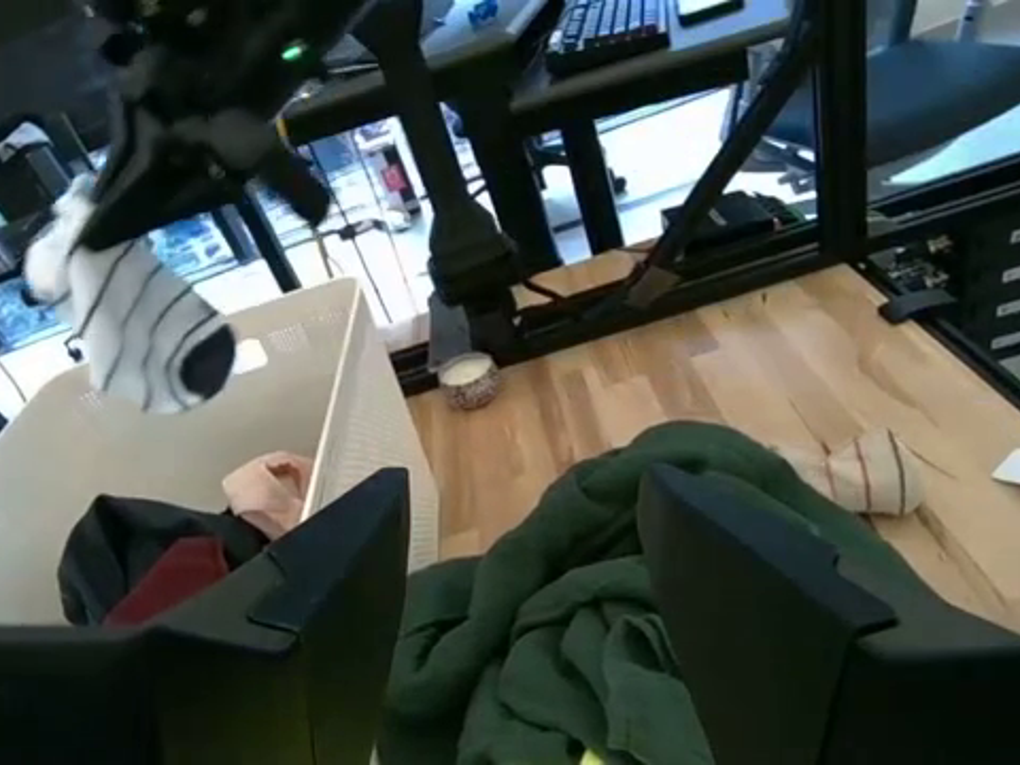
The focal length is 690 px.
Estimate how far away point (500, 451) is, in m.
0.666
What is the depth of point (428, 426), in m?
0.742
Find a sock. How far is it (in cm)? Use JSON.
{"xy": [141, 338], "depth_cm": 36.6}
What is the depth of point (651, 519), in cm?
10.2
